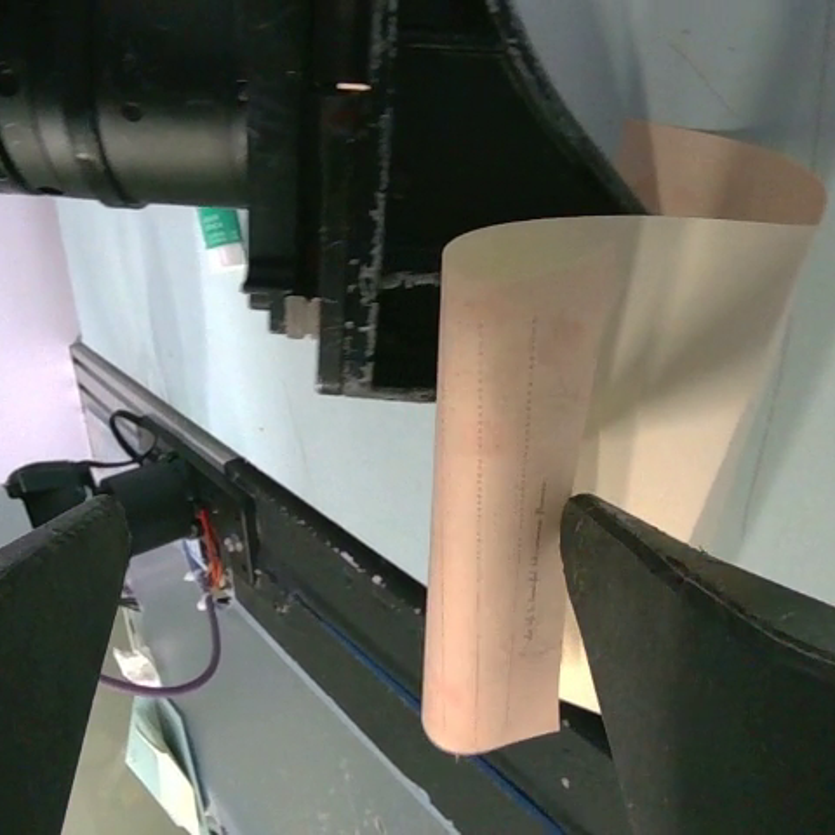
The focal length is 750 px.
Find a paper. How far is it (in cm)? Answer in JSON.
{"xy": [611, 313], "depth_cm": 14.0}
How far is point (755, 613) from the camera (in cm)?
8.5
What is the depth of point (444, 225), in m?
0.134
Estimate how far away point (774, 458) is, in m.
0.194
